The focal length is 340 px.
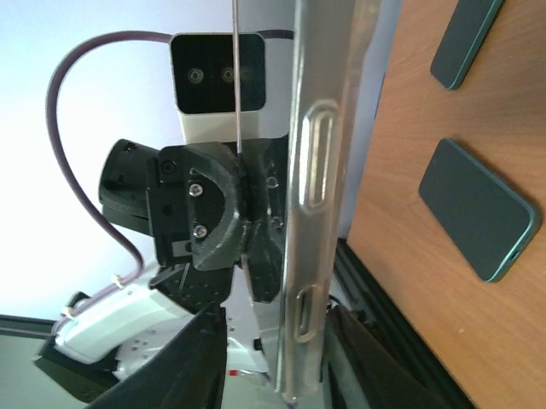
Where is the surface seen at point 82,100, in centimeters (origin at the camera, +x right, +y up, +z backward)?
(-34.7, 18.8, -60.3)

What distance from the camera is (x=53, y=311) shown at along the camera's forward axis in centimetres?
70.5

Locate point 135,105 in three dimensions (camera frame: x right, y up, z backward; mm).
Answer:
(-254, 180, -613)

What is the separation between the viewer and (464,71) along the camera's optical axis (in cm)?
33.1

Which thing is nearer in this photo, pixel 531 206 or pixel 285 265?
pixel 285 265

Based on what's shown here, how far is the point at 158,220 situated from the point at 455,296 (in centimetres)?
26.8

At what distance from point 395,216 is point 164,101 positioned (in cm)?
45.1

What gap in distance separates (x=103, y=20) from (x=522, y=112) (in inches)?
25.05

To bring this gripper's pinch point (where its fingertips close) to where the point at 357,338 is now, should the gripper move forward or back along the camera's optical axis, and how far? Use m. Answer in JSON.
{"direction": "back", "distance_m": 0.023}

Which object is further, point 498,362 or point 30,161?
point 30,161

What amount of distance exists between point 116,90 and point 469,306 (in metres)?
0.63

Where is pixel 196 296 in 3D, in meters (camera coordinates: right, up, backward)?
(-0.070, -0.086, -0.307)

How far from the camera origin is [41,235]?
658 millimetres

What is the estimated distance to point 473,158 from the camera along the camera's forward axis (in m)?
0.29

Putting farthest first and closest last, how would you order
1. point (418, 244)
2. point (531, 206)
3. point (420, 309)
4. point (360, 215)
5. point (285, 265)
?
point (360, 215), point (418, 244), point (420, 309), point (531, 206), point (285, 265)

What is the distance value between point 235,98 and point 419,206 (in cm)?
28.3

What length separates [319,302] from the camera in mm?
75

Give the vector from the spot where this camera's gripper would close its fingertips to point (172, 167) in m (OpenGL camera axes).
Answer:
(-0.056, 0.052, -0.087)

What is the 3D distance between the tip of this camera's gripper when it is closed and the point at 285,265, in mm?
32

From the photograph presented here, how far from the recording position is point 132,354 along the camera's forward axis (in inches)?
16.15

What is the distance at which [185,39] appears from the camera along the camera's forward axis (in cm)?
17.2

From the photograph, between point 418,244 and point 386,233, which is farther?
point 386,233

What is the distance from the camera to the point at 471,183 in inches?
11.40

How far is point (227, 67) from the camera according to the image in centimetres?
18.3

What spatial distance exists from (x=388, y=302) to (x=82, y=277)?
0.61 metres

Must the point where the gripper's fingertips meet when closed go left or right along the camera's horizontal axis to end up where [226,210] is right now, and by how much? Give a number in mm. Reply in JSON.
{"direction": "left", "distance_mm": 19}

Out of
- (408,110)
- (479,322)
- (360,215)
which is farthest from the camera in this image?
(360,215)
